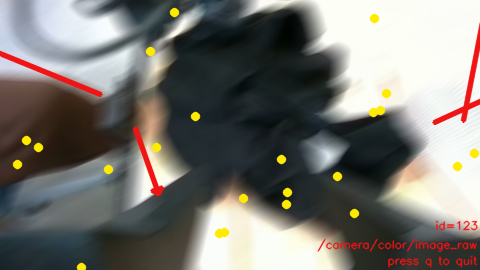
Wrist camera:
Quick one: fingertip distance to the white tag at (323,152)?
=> That's about 7.5 in.
